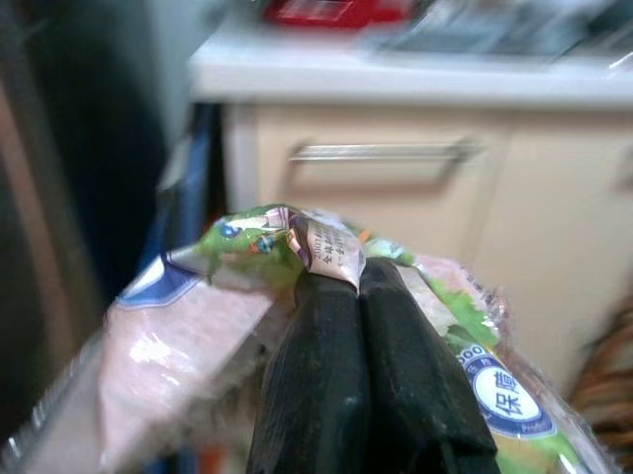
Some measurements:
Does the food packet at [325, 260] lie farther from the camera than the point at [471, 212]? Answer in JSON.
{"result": false}

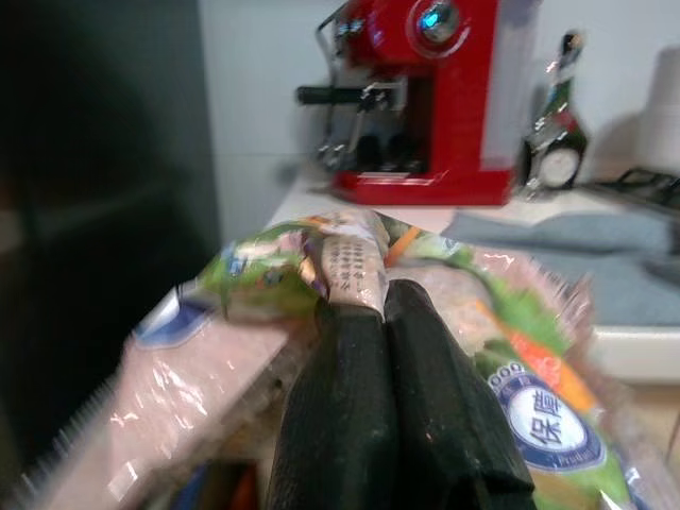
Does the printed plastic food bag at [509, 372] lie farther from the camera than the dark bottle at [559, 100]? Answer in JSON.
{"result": false}

